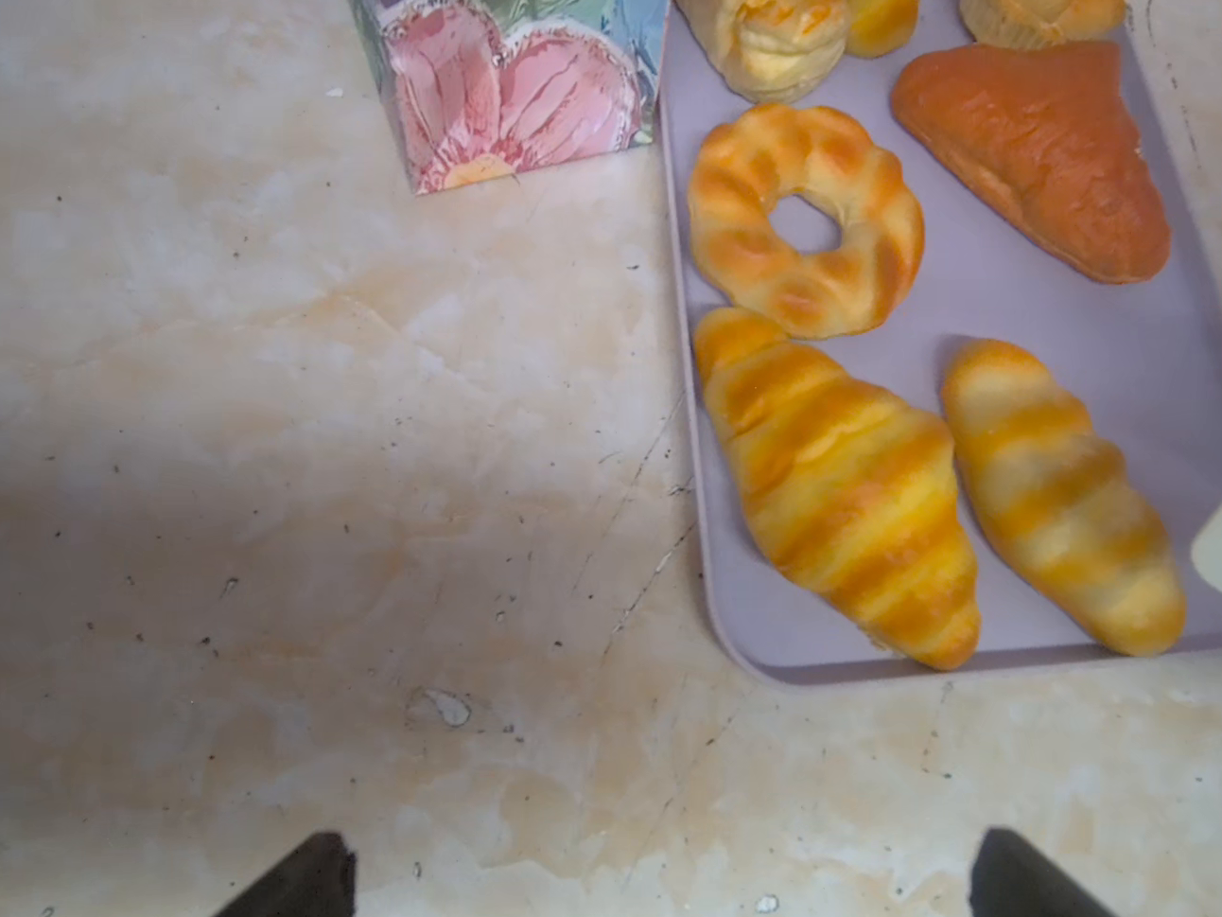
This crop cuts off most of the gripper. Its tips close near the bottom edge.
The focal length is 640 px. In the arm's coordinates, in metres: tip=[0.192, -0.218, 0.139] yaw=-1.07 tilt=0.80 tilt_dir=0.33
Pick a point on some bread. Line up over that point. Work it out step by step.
Bread: pixel (838, 455)
Going straight down, the gripper lands at: (588, 794)
Gap right in the image: about 0.077 m
Gap up in the image: about 0.101 m
Image right, in the arm's axes = (cos(yaw), sin(yaw)) = (cos(-1.07), sin(-1.07)) = (0.480, -0.877)
Image up, in the arm's axes = (-sin(yaw), cos(yaw)) = (0.877, 0.480)
Move = gap right * image right + gap up * image up = 0.077 * (0.480, -0.877) + 0.101 * (0.877, 0.480) = (0.126, -0.019) m
New position = tip + move = (0.192, -0.218) + (0.126, -0.019) = (0.318, -0.237) m
Length of the move = sqrt(0.126^2 + (-0.019)^2) = 0.127 m
Lined up before the move (within 0.02 m)? 0.127 >= 0.02, so no
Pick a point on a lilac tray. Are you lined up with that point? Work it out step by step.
Lilac tray: pixel (1134, 344)
Going straight down, the gripper lands at: (588, 794)
Gap right in the image: about 0.254 m
Gap up in the image: about 0.180 m
Image right, in the arm's axes = (cos(yaw), sin(yaw)) = (cos(-1.07), sin(-1.07)) = (0.480, -0.877)
Image up, in the arm's axes = (-sin(yaw), cos(yaw)) = (0.877, 0.480)
Move = gap right * image right + gap up * image up = 0.254 * (0.480, -0.877) + 0.180 * (0.877, 0.480) = (0.280, -0.136) m
New position = tip + move = (0.192, -0.218) + (0.280, -0.136) = (0.472, -0.354) m
Length of the move = sqrt(0.280^2 + (-0.136)^2) = 0.311 m
Lined up (within 0.02 m)? 0.311 >= 0.02, so no
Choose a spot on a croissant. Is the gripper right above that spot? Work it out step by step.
Croissant: pixel (1065, 519)
Going straight down, the gripper lands at: (588, 794)
Gap right in the image: about 0.171 m
Gap up in the image: about 0.087 m
Image right, in the arm's axes = (cos(yaw), sin(yaw)) = (cos(-1.07), sin(-1.07)) = (0.480, -0.877)
Image up, in the arm's axes = (-sin(yaw), cos(yaw)) = (0.877, 0.480)
Move = gap right * image right + gap up * image up = 0.171 * (0.480, -0.877) + 0.087 * (0.877, 0.480) = (0.158, -0.108) m
New position = tip + move = (0.192, -0.218) + (0.158, -0.108) = (0.350, -0.326) m
Length of the move = sqrt(0.158^2 + (-0.108)^2) = 0.191 m
Lined up (within 0.02 m)? 0.191 >= 0.02, so no
